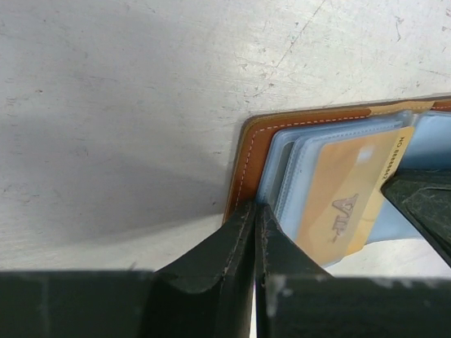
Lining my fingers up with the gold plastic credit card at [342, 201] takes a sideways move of 4.1cm right.
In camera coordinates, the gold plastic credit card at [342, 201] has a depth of 16.7cm.
